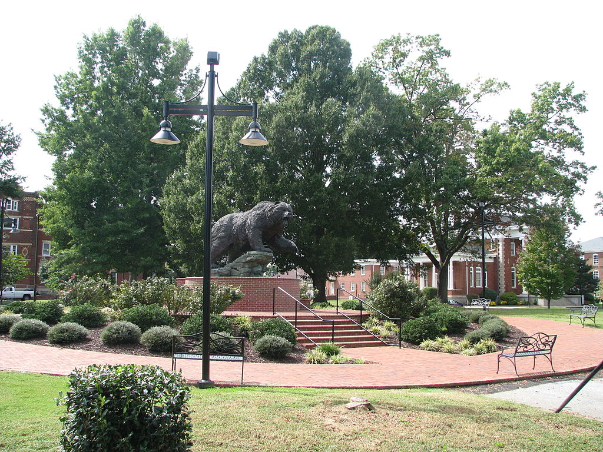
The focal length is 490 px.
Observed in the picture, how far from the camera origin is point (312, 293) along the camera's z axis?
30578mm

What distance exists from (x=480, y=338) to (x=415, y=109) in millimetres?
22668

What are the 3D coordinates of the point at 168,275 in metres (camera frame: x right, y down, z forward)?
(-8.72, 3.27, 32.19)

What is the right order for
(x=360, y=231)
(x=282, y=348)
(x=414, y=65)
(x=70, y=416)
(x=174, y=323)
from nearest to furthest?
(x=70, y=416) → (x=282, y=348) → (x=174, y=323) → (x=360, y=231) → (x=414, y=65)

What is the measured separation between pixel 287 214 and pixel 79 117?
2069cm

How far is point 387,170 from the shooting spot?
1116 inches

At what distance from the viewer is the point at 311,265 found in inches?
1077

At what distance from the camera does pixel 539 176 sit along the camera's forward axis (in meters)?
30.4

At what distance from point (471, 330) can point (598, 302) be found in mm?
52390

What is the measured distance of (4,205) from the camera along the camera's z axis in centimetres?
2908

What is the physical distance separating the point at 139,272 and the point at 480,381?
25809 millimetres

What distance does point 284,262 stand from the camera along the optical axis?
93.4 ft

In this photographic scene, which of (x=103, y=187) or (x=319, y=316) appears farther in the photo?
(x=103, y=187)

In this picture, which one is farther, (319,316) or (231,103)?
(231,103)

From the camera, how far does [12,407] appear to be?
6180mm

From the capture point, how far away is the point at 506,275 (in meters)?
65.9

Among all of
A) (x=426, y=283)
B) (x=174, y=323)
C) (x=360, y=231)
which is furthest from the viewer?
(x=426, y=283)

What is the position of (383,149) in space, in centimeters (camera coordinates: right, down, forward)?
(477, -446, 2866)

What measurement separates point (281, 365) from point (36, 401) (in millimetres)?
5657

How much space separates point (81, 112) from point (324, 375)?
28374mm

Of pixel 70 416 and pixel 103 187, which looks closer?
pixel 70 416

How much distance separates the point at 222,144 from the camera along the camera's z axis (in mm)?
27844

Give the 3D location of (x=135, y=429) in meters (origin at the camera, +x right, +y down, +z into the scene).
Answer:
(-1.35, 1.66, 4.00)
